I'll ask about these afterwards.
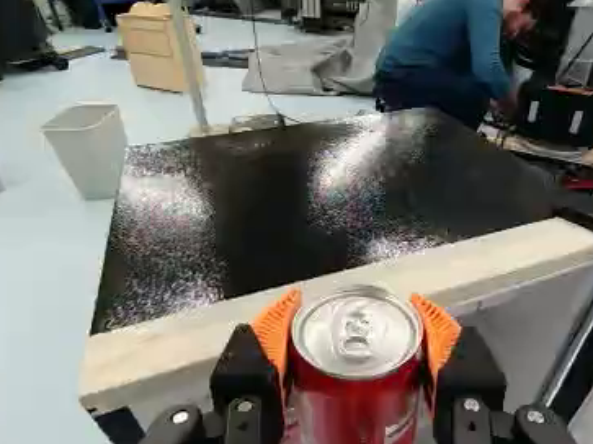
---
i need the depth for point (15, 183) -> Approx. 234.9cm
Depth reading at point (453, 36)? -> Approx. 162.3cm
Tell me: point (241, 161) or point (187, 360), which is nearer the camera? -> Point (187, 360)
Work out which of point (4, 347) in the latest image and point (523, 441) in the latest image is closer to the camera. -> Point (523, 441) in the latest image
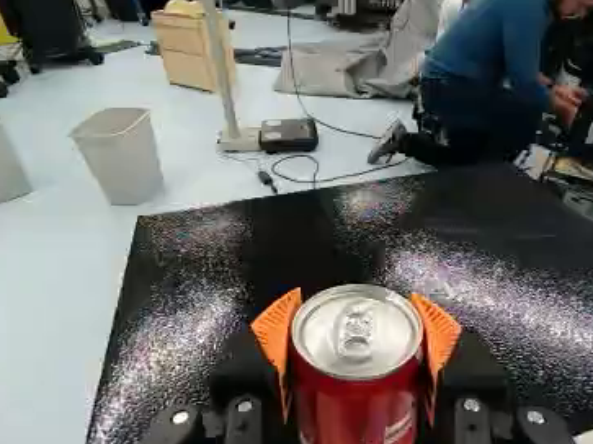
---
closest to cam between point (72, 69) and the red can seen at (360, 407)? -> The red can seen at (360, 407)
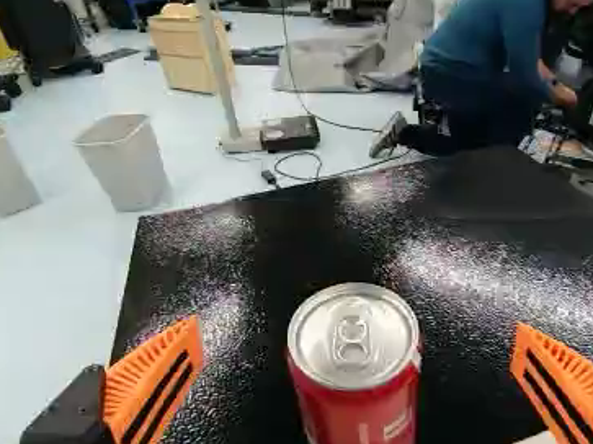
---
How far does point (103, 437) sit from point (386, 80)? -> Approx. 317.4cm
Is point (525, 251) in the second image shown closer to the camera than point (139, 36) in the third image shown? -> Yes
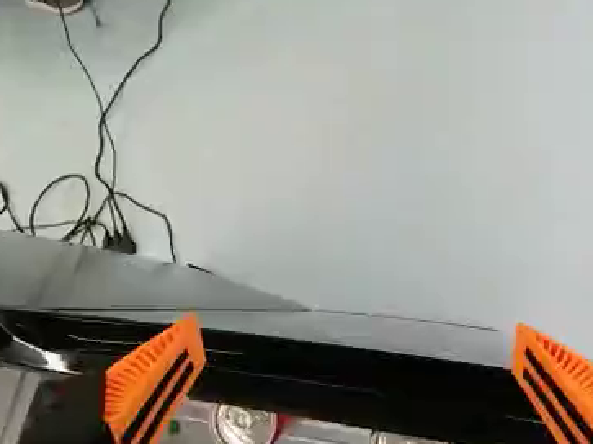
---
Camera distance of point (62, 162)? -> Approx. 143.6cm
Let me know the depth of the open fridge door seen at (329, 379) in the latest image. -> Approx. 21.3cm
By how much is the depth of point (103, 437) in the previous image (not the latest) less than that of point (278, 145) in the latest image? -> 107.3cm
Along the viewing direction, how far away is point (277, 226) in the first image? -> Approx. 40.9cm
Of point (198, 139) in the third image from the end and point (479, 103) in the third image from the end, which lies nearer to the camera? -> Point (479, 103) in the third image from the end
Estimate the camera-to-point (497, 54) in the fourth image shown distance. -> Approx. 103.3cm
